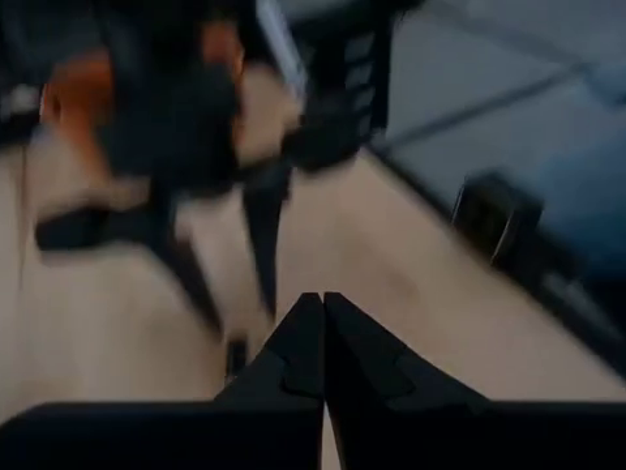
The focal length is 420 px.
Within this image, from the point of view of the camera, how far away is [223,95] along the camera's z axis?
0.640ft

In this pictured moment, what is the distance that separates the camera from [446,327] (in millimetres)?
278

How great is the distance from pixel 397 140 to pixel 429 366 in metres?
1.833

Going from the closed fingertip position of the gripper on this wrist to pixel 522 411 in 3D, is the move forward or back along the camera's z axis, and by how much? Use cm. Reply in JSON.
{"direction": "back", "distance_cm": 7.4}

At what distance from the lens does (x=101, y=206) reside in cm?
23.1

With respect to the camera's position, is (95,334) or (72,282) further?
(72,282)

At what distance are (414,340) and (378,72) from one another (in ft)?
1.736

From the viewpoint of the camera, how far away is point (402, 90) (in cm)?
212.0

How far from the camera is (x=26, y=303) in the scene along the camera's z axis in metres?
0.324

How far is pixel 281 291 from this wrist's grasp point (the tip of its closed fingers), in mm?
203

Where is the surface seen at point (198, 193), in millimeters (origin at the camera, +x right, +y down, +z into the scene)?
(-66, -23, 237)

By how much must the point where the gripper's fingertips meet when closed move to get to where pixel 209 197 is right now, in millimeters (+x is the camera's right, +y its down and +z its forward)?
(-62, -42, 133)

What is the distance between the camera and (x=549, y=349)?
261 mm

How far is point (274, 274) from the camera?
0.251 metres

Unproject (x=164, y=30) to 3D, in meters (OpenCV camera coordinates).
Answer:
(-0.073, -0.100, 0.201)

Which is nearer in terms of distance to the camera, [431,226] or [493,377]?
[493,377]

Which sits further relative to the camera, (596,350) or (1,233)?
(1,233)

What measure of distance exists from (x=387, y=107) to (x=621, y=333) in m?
0.554

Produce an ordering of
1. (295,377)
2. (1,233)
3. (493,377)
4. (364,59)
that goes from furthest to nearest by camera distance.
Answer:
1. (364,59)
2. (1,233)
3. (493,377)
4. (295,377)

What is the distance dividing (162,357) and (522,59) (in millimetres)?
2447

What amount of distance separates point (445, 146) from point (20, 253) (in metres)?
1.636

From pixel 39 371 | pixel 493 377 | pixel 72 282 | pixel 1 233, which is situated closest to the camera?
pixel 493 377

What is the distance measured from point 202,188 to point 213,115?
0.051 metres

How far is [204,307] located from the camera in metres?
0.247

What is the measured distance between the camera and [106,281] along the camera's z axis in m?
0.332

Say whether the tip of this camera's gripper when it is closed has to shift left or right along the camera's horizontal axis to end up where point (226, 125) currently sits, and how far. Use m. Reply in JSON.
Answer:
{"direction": "left", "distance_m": 0.044}

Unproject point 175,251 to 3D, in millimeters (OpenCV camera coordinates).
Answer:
(-80, 9, 239)
